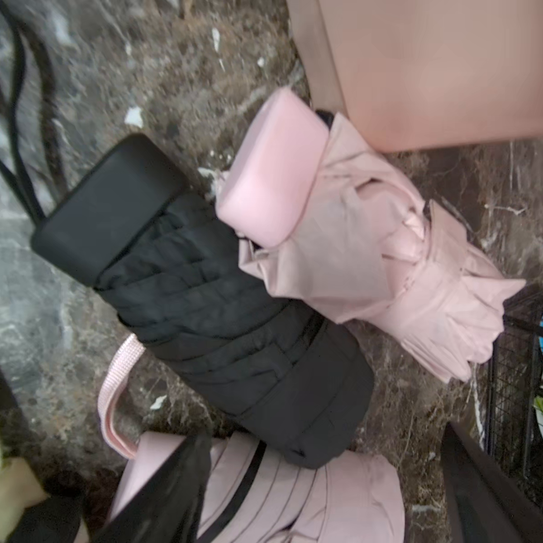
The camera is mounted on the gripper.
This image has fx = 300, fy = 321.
If a divider were set up midway between the black umbrella at x=218, y=306 and the pink striped umbrella at x=302, y=502, which compartment would the pink striped umbrella at x=302, y=502 end up in, from the camera's view: right or left?

right

Counting the pink striped umbrella at x=302, y=502 and the black umbrella at x=218, y=306, how many lie further right in the image than the black umbrella at x=218, y=306: none or one?

one

For the longest reach from an image edge to the pale pink umbrella at x=373, y=264, should the arm enter from the left or right edge?

left

